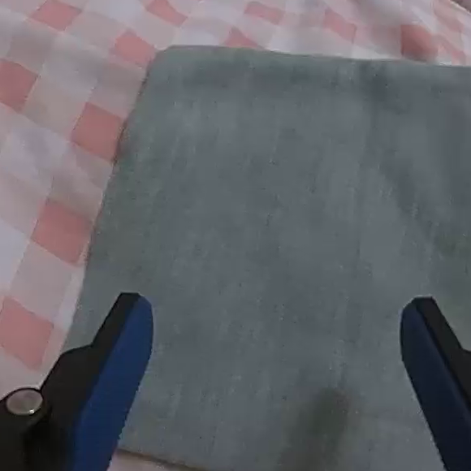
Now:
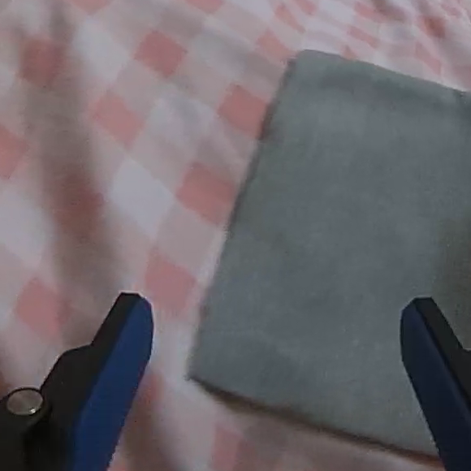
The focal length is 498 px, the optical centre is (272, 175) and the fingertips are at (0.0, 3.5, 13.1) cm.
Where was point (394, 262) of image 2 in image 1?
[281, 281]
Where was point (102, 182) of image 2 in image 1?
out of view
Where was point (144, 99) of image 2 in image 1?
out of view
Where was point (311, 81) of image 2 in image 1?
[172, 83]
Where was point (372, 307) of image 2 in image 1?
[256, 336]
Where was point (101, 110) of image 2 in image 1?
out of view
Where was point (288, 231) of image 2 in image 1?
[150, 260]
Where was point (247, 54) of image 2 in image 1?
[101, 66]
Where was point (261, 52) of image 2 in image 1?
[116, 60]
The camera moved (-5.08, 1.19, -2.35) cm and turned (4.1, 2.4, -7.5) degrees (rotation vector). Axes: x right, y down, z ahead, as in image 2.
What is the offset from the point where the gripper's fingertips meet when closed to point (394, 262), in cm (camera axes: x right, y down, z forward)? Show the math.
Match in image 1: (281, 281)
Lens distortion: small
With the camera's turn undone = (281, 281) rotated by (-4.1, -2.4, 7.5) degrees = (244, 318)
Parallax in x = 244 - 394 = -150 px
Pixels from centre = 244 - 272 = -28 px
Depth = (focal length * move right - pixels from centre * move ahead) / parallax = (498 * (-5.08) - (-28) * (-2.35)) / (-150) = (-2529.84 - 65.8) / (-150) = -2595.64 / (-150) = 17.3 cm
Right of the camera ≈ 4.4 cm
Down from the camera ≈ 3.1 cm
Offset = (right, down, depth) - fingertips = (4.4, 3.1, 17.3) - (0.0, 3.5, 13.1) = (4.4, -0.4, 4.2) cm
Would the fingertips close on that exact spot? no
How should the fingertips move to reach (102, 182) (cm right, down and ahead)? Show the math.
Match in image 1: out of view, so can't triangulate
Estimated depth ≈ 14.5 cm
Right of the camera ≈ -5.1 cm
Down from the camera ≈ 0.2 cm
Offset = (right, down, depth) - fingertips = (-5.1, 0.2, 14.5) - (0.0, 3.5, 13.1) = (-5.1, -3.3, 1.4) cm
Would the fingertips close on that exact spot? no
